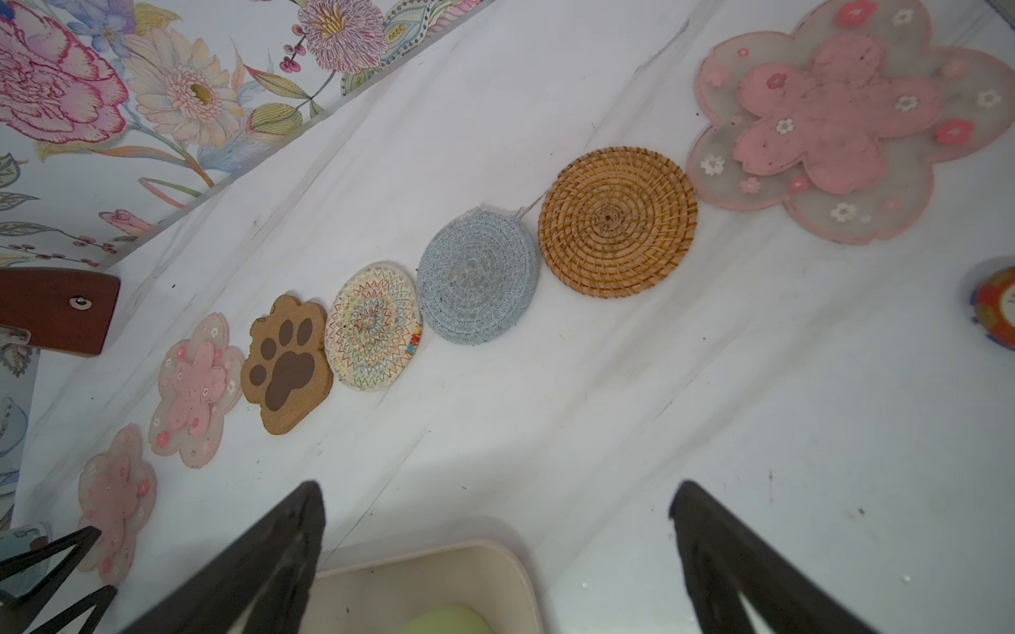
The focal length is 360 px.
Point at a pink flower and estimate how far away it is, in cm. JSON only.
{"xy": [343, 25], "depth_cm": 38.3}
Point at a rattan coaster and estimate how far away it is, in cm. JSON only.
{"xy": [618, 218], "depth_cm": 25.2}
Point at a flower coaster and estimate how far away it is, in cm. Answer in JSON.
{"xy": [199, 371], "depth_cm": 40.4}
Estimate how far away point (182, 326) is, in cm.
43.7
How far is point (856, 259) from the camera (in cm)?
19.9
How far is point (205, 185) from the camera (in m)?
0.52
